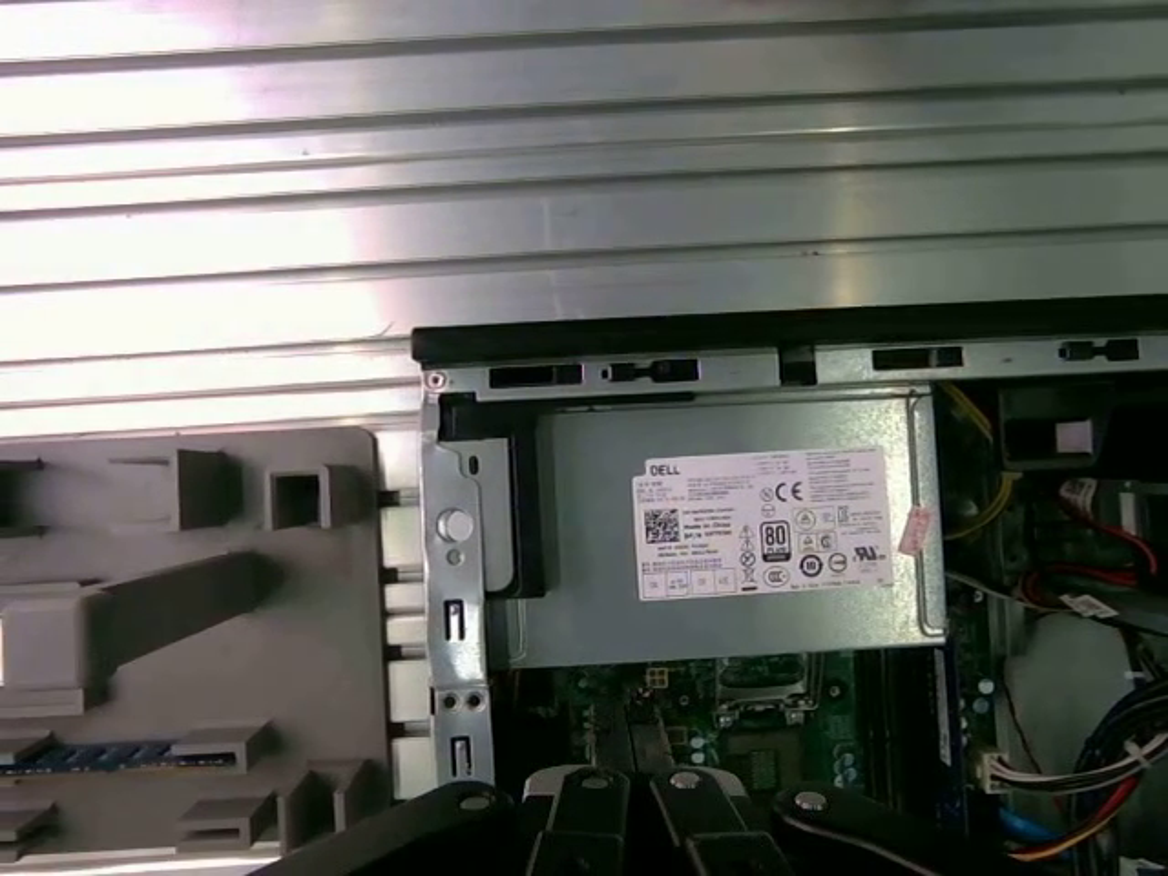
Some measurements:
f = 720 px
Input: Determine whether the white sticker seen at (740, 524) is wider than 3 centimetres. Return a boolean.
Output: true
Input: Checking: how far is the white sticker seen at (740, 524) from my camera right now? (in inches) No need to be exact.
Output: 9 inches
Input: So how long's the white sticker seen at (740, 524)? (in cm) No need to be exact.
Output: 8 centimetres
